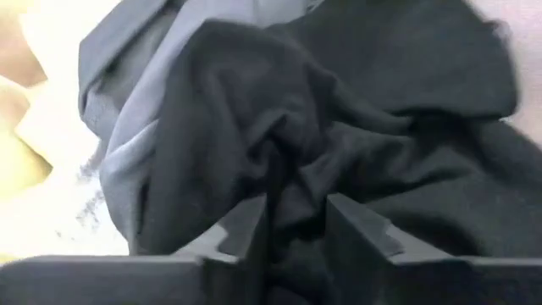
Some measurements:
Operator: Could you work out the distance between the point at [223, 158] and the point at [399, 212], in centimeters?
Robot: 7.4 cm
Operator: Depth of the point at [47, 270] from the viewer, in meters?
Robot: 0.034 m
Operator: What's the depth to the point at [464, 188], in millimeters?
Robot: 121 mm
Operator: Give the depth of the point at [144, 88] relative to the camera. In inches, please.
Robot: 4.5 in
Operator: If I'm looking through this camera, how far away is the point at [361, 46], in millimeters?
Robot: 139 mm
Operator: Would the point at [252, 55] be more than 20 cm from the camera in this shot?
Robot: no
